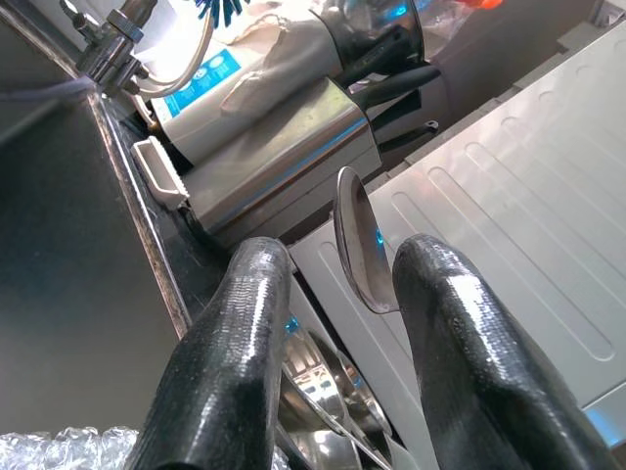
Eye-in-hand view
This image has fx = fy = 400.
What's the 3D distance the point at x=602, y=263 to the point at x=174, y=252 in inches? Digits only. 24.1
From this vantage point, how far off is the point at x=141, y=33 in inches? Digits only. 11.3
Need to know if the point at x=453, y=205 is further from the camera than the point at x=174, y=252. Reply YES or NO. YES.
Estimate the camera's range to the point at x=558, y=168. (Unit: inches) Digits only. 25.7
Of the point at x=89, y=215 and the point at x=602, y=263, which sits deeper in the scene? point at x=602, y=263
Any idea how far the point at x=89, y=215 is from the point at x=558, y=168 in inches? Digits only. 27.2
